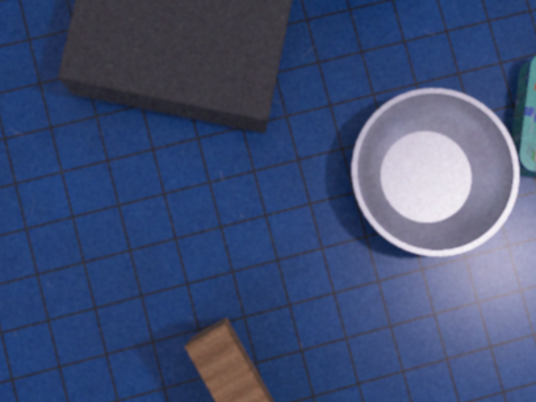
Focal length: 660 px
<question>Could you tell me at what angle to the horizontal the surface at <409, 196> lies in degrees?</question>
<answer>0</answer>
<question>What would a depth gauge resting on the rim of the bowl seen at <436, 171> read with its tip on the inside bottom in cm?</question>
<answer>2.3</answer>
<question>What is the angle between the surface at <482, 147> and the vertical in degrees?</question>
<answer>56</answer>
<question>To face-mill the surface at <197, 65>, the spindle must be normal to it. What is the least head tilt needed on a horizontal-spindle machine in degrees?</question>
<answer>90</answer>
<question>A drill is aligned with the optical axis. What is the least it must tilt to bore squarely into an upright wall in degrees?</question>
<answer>83</answer>
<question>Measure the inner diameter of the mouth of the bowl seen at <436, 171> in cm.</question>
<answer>10.3</answer>
